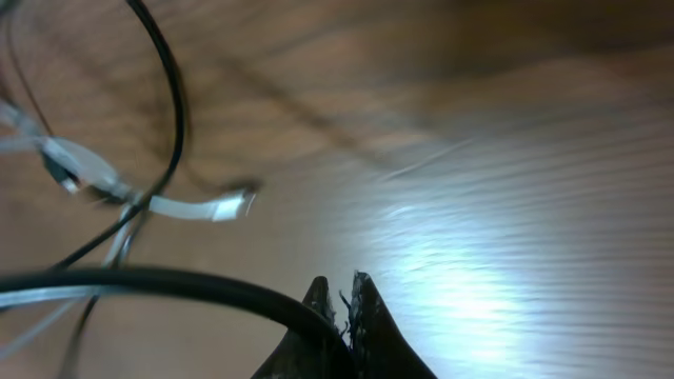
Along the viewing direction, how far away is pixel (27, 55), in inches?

Looks like 9.0 inches.

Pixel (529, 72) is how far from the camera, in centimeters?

Pixel (529, 72) sits about 12.2 centimeters away.

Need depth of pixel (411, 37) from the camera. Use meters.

It's 0.133 meters away.

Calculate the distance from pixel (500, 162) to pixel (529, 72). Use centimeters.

approx 3.4 centimeters

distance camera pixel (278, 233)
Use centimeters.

The depth is 19.0 centimeters.

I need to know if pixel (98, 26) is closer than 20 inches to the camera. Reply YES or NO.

YES

